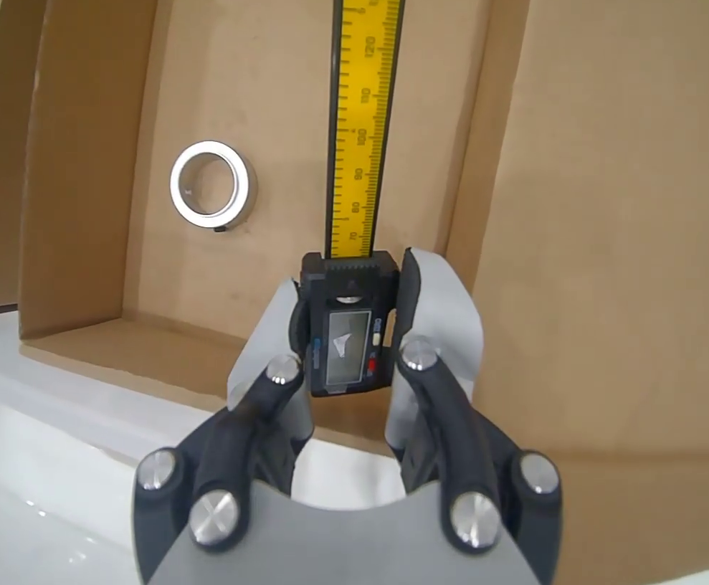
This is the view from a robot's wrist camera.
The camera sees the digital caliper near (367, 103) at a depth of 3.4 in.
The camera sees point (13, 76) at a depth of 6.5 in.
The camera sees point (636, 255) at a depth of 5.3 in.
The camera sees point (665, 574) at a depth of 4.6 in.
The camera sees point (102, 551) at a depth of 10.0 in.
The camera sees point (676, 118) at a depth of 5.0 in.
